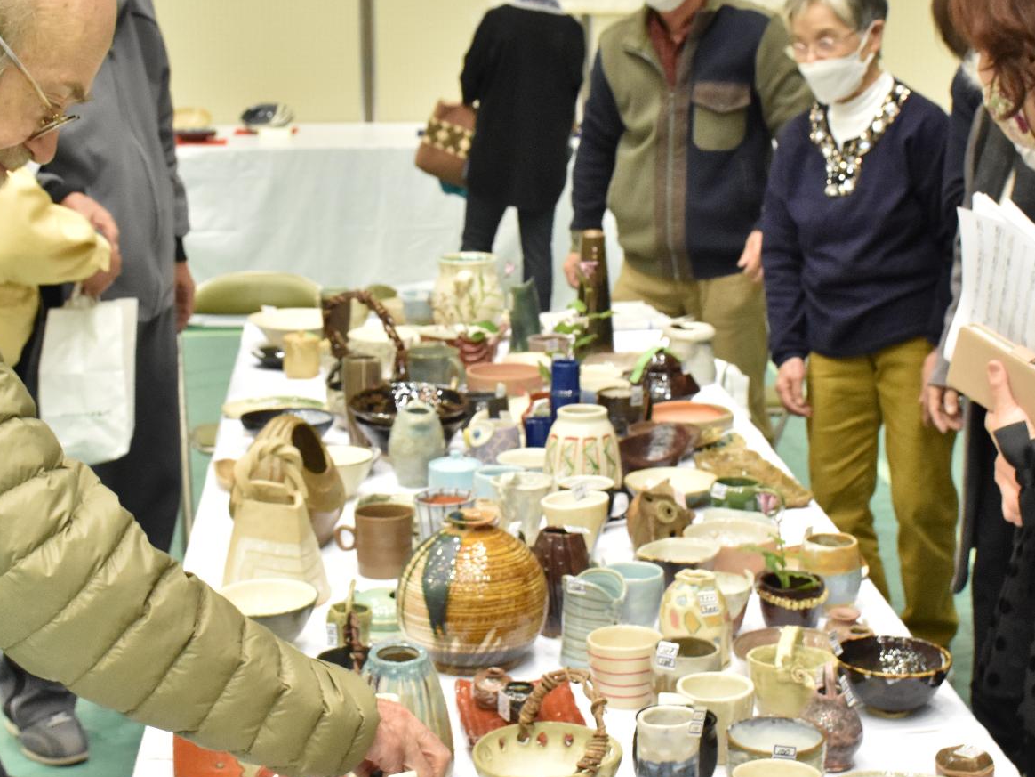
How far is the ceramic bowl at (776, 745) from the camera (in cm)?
164.6
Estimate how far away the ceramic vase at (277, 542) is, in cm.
211.1
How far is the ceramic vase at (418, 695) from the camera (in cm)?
165.1
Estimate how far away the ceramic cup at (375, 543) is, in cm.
220.9
